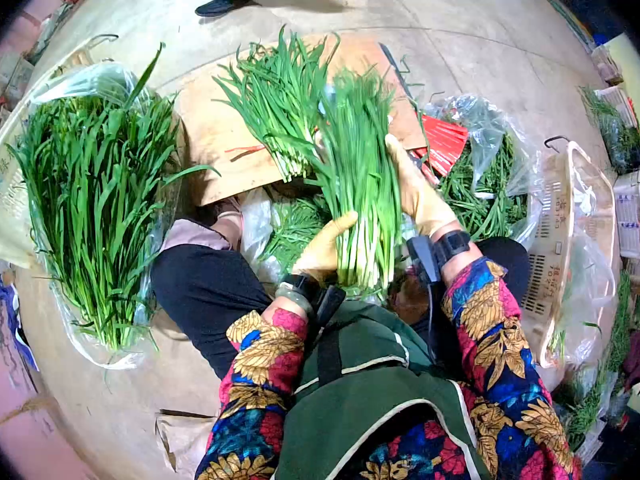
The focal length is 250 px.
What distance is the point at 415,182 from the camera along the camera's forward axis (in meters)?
0.354

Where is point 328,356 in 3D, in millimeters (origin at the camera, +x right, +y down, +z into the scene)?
(13, 167, 326)

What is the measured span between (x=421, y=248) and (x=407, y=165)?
0.442 feet

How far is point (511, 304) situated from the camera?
0.238m

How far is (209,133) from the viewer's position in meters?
0.533

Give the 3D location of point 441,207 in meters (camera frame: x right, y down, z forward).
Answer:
(0.181, -0.050, 0.332)

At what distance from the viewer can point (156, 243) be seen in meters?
0.341

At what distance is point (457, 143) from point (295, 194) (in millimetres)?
482

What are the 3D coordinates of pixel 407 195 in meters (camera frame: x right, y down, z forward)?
(0.140, -0.072, 0.370)

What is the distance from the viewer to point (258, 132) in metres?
0.516

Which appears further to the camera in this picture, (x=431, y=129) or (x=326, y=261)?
(x=431, y=129)

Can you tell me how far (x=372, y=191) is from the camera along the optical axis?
39.0cm

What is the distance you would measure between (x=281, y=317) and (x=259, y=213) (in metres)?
0.368

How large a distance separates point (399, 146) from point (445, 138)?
274mm

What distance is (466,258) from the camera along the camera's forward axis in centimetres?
30.1

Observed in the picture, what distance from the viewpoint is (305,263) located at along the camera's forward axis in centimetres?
40.4

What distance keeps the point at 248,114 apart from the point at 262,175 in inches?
6.29

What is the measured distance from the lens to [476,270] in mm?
277

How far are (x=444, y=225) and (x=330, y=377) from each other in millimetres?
265
